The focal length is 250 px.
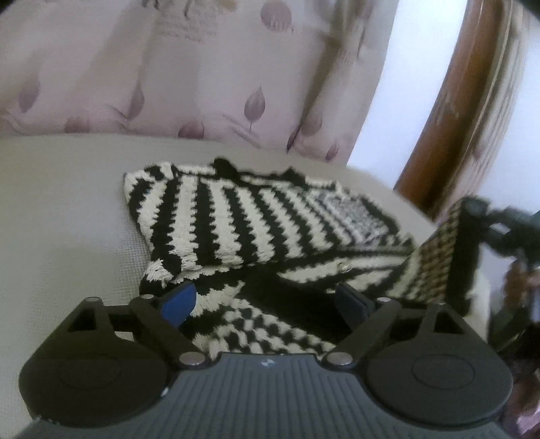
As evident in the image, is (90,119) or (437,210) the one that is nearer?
(90,119)

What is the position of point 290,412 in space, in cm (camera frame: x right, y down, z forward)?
(0.5, 4.1, 4.4)

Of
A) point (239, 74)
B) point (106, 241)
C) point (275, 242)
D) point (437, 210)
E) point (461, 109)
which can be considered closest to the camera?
point (106, 241)

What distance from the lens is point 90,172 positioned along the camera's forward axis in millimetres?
271

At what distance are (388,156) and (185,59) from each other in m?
0.828

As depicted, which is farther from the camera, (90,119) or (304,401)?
(90,119)

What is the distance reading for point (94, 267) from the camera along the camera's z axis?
0.164 m

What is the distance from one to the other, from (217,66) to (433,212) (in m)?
1.400

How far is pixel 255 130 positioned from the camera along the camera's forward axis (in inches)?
22.47

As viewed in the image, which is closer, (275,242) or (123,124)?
(275,242)

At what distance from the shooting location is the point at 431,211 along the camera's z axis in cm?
127.5

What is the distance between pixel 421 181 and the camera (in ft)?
3.711

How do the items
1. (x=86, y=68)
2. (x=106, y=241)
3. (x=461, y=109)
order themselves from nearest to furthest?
(x=106, y=241) → (x=86, y=68) → (x=461, y=109)

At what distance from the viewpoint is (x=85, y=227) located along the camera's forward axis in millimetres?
194

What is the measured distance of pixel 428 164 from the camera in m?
1.072

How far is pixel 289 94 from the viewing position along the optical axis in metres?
0.551

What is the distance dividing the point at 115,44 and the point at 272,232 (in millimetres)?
432

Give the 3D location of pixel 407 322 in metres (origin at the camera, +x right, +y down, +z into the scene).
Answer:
(0.051, 0.036, 0.076)

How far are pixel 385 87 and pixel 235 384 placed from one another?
89.8 centimetres

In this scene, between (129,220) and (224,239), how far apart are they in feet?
0.336

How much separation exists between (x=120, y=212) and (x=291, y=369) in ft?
0.793

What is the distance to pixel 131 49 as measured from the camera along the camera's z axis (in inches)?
12.44

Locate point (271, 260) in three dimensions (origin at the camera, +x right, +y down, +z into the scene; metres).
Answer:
(0.004, 0.035, 0.243)
